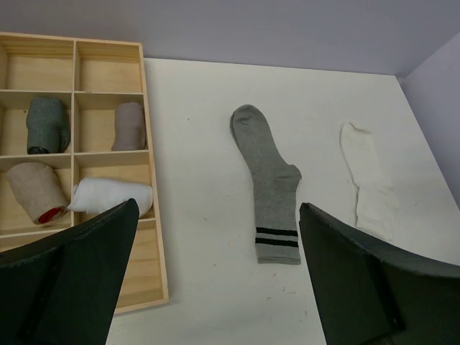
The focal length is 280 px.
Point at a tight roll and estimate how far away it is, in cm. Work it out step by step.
Position in the image: (34, 182)
Opposite edges: (25, 162), (50, 220)
Size in pixels = √((50 − 25)² + (220 − 162)²) = 63 px
True size ≈ 8.6 cm
Distance = focal length × true size ÷ size in pixels = 280 × 8.6 ÷ 63 = 38.2 cm
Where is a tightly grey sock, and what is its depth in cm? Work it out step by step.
Position in the image: (275, 179)
Opposite edges: (256, 108), (288, 263)
Size in pixels = √((288 − 256)² + (263 − 108)²) = 158 px
True size ≈ 30.1 cm
Distance = focal length × true size ÷ size in pixels = 280 × 30.1 ÷ 158 = 53.3 cm
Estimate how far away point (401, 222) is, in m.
0.589
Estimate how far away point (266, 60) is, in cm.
63.6
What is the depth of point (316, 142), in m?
0.605
